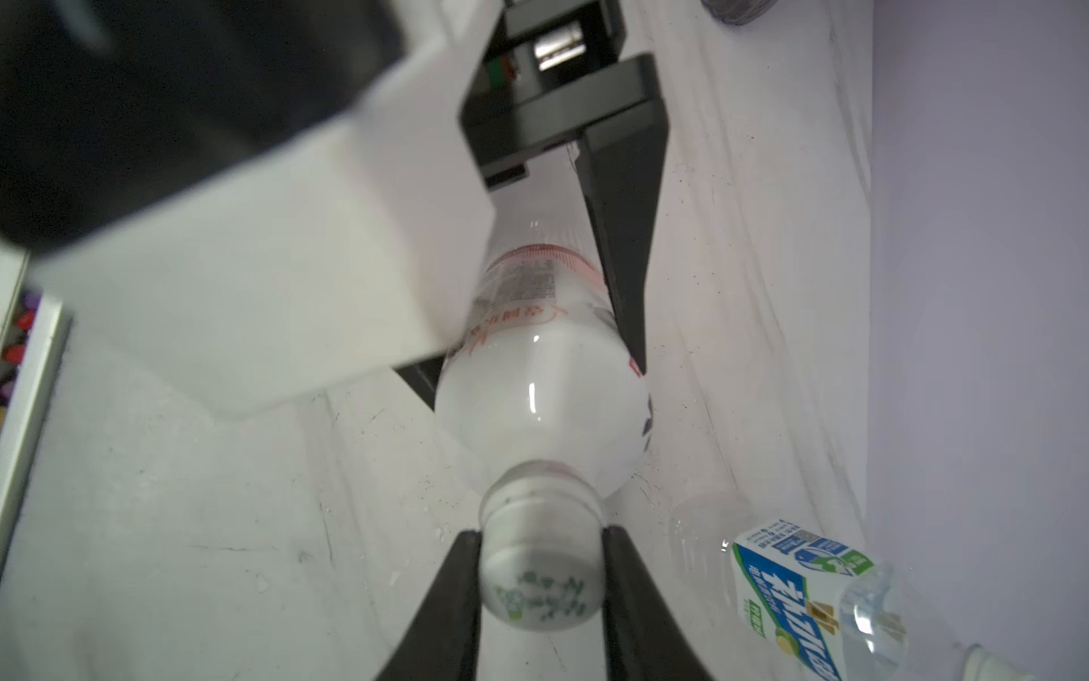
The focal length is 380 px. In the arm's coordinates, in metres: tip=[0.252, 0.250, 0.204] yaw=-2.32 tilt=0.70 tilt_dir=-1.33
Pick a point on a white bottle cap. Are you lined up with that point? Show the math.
White bottle cap: pixel (540, 584)
Where the gripper would land if it went straight down: (540, 550)
Error right in the image ~ -0.007 m
Error up in the image ~ 0.000 m
Image right, in the arm's axes = (cos(yaw), sin(yaw)) = (cos(-2.32), sin(-2.32)) = (-0.681, -0.732)
Image up, in the arm's axes = (-sin(yaw), cos(yaw)) = (0.732, -0.681)
Move = error right * image right + error up * image up = -0.007 * (-0.681, -0.732) + 0.000 * (0.732, -0.681) = (0.005, 0.005) m
Goal = tip + move = (0.252, 0.250) + (0.005, 0.005) = (0.257, 0.255) m
Length of the move = sqrt(0.005**2 + 0.005**2) = 0.007 m
Lined up (within 0.02 m)? 0.007 < 0.02, so yes
